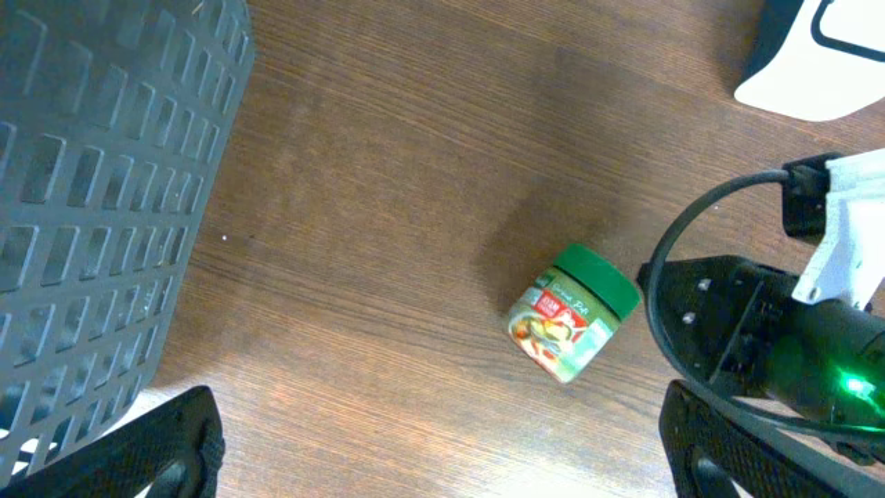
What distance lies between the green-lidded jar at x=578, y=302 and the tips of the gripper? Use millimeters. Close to 226 millimeters.
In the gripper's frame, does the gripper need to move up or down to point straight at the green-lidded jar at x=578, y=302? You'd move down.
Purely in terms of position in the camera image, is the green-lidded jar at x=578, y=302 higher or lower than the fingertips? The green-lidded jar at x=578, y=302 is higher in the camera image.
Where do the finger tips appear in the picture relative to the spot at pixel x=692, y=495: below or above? In the picture, the finger tips are above the spot at pixel x=692, y=495.
